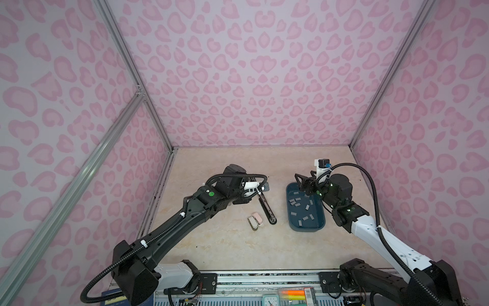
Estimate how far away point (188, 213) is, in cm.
48.3
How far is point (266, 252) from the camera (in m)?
0.826
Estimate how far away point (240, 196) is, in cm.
65.3
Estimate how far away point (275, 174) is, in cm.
108.6
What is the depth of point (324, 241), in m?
0.857
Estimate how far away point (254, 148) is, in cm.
122.9
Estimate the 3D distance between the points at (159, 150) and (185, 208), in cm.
79.1
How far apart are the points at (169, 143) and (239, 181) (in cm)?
83.1
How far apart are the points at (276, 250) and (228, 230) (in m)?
0.236
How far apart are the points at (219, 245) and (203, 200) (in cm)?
42.8
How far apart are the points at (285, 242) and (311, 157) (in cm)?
56.1
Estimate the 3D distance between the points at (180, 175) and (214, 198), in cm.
65.5
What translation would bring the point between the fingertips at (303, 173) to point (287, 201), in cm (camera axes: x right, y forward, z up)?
-4.8, 10.7, -13.9
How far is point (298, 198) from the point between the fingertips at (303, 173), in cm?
22.0
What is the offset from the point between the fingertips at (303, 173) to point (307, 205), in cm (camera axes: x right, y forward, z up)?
6.1, 14.9, -17.2
